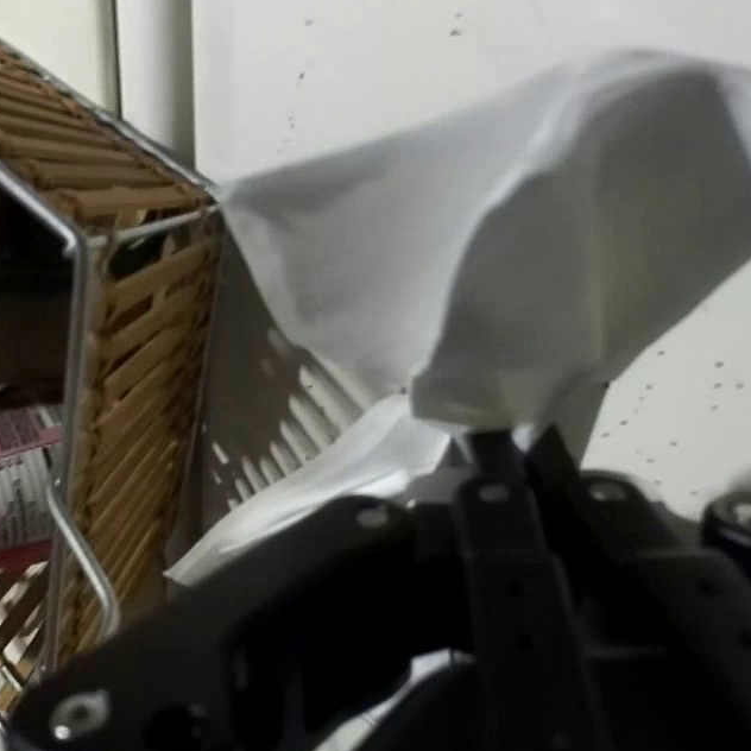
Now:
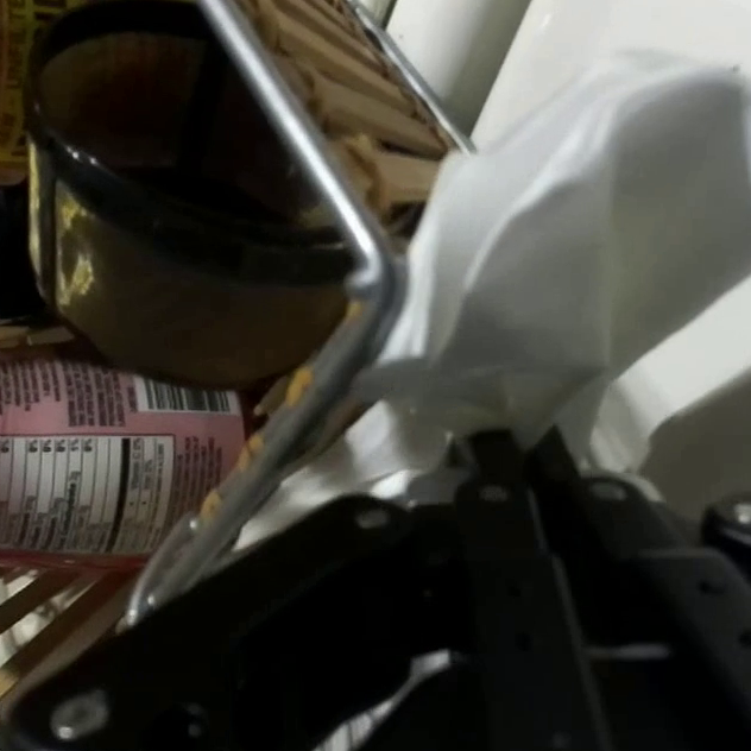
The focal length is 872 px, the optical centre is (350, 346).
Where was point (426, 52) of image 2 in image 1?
[151, 125]
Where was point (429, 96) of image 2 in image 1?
[159, 150]
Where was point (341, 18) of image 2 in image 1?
[78, 122]
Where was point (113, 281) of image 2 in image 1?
out of view
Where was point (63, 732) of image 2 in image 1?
on the gripper
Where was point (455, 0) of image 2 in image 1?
[153, 84]
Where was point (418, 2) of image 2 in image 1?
[133, 93]
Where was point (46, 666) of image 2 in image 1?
[52, 640]
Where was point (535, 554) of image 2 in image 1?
on the gripper
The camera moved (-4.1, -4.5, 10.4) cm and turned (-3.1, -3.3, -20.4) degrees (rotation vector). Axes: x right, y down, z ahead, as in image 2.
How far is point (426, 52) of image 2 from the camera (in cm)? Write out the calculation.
Same point in image 1: (151, 125)
Lens distortion: small
Without the rotation = (151, 125) rotated by (3.1, 3.3, 20.4) degrees = (297, 30)
Shift in x = 297 - 426 = -129 px
Pixels from centre = 297 - 350 = -53 px
Depth = (focal length * move right - pixels from centre * move ahead) / shift = (872 * (-4.1) - (-53) * 10.4) / (-129) = (-3575.2 - (-551.2)) / (-129) = -3024 / (-129) = 23.4 cm
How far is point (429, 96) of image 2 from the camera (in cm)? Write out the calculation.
Same point in image 1: (159, 150)
Lens distortion: small
Without the rotation = (159, 150) rotated by (3.1, 3.3, 20.4) degrees = (296, 56)
Shift in x = 296 - 429 = -133 px
Pixels from centre = 296 - 350 = -54 px
Depth = (focal length * move right - pixels from centre * move ahead) / shift = (872 * (-4.1) - (-54) * 10.4) / (-133) = (-3575.2 - (-561.6)) / (-133) = -3013.6 / (-133) = 22.7 cm
